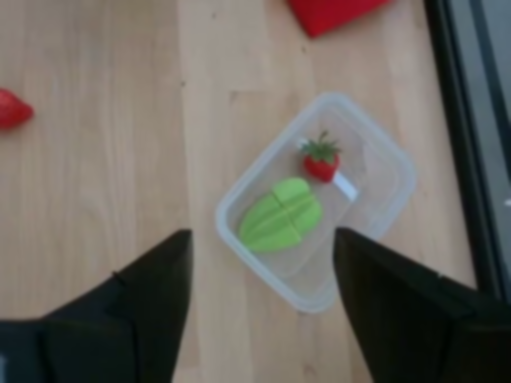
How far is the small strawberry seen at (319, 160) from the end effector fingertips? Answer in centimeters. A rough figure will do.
It's 25 centimetres.
